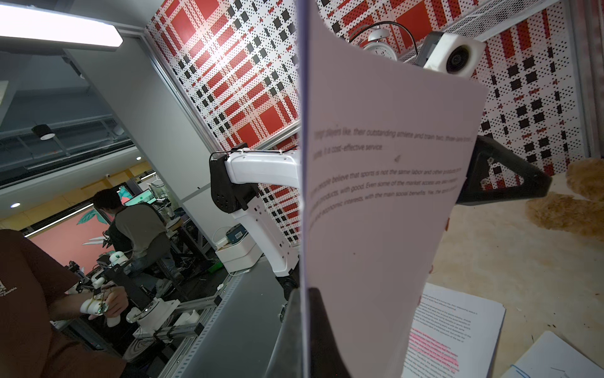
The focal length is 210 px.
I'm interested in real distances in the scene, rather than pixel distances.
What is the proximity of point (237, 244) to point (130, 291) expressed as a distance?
0.427 metres

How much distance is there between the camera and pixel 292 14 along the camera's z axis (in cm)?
59.1

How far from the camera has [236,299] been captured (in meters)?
0.824

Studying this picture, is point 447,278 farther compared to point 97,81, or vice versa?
point 97,81

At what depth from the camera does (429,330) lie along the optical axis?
1.326ft

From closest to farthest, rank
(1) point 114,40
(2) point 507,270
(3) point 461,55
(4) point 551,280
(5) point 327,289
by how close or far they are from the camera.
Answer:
1. (5) point 327,289
2. (3) point 461,55
3. (4) point 551,280
4. (2) point 507,270
5. (1) point 114,40

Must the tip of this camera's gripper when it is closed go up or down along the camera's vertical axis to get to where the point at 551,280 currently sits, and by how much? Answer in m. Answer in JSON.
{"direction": "down", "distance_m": 0.105}

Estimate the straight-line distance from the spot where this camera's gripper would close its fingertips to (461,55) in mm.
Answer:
237

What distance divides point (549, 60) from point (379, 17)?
414mm

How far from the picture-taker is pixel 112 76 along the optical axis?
0.839 metres

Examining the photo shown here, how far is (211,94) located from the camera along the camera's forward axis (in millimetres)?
756

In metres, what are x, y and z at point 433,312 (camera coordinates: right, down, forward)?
(0.261, 0.238, 0.425)

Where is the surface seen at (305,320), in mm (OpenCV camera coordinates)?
(0, 42, 72)

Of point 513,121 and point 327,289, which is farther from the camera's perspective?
point 513,121

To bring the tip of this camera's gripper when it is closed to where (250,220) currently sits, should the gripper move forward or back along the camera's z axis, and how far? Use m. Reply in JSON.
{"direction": "forward", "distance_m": 0.381}

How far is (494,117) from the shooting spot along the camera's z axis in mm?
577

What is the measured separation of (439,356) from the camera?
1.191 ft

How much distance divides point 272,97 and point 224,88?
18.1cm

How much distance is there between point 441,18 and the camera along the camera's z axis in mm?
519

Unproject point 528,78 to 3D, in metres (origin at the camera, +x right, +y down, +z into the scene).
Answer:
(0.559, -0.249, 0.526)

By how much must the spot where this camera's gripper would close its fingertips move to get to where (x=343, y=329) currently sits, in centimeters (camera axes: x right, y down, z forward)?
(2.1, 2.2, 2.0)

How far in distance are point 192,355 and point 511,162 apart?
3.003 feet

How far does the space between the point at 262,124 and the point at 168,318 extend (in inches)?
34.48

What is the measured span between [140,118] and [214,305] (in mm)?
791

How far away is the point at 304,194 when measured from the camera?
0.076 meters

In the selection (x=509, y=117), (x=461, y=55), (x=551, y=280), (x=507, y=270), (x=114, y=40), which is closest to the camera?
(x=461, y=55)

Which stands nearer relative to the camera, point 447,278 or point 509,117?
point 447,278
